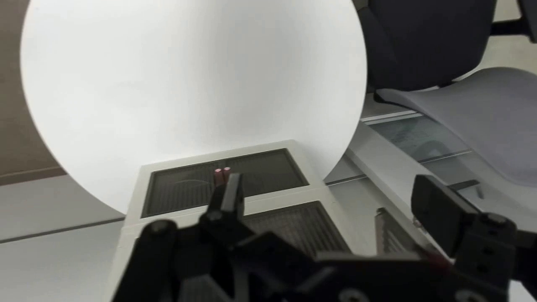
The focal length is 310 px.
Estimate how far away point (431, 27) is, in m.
1.072
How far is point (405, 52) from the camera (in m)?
1.096
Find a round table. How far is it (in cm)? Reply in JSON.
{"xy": [192, 76], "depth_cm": 77.4}
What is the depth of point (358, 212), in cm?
108.7
